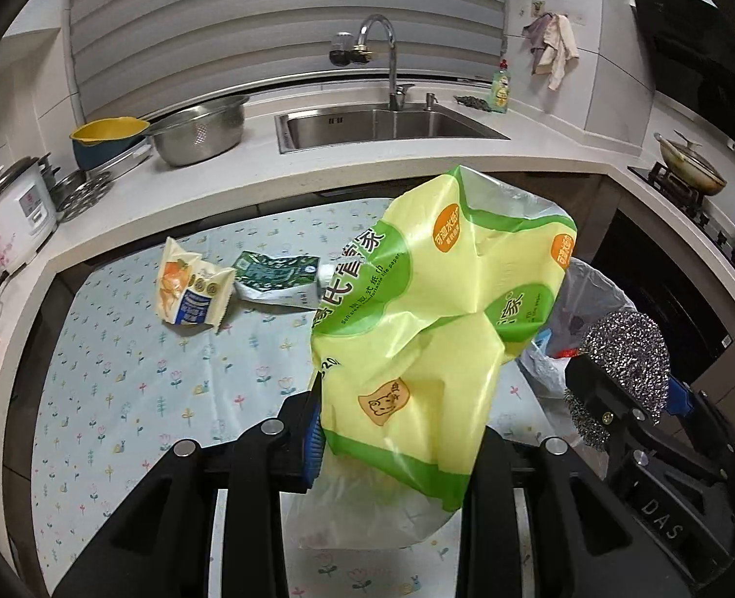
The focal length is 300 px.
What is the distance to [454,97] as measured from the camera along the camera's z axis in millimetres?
939

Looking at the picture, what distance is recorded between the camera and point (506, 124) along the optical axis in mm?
768

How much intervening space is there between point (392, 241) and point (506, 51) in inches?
54.52

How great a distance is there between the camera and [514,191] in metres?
0.122

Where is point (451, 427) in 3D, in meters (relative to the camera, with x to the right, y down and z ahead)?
(0.020, 0.031, 0.066)

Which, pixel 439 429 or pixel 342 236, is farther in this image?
pixel 342 236

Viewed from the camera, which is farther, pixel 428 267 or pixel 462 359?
pixel 428 267

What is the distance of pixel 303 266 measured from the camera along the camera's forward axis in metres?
0.335

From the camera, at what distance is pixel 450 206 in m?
0.119

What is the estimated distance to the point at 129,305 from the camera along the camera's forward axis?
363 mm

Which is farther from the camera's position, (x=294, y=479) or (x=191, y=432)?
(x=191, y=432)

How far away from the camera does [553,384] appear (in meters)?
0.273

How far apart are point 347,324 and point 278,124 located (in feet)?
2.669

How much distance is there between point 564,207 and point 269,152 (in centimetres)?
83.7

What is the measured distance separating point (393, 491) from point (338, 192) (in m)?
0.506

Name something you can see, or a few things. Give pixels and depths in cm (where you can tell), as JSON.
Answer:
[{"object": "flattened green carton", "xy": [275, 278], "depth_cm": 34.7}, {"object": "crumpled yellow-green tissue wrapper", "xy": [435, 316], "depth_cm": 10.7}, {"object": "orange-blue snack packet", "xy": [190, 293], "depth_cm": 29.8}, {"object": "sink", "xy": [382, 126], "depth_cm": 88.4}, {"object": "floral table", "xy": [125, 375], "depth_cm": 28.0}, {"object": "scrubber", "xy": [624, 364]}]

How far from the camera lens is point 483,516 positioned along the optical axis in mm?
46

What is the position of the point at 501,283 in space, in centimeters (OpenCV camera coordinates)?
(5.3, -0.6, 11.1)
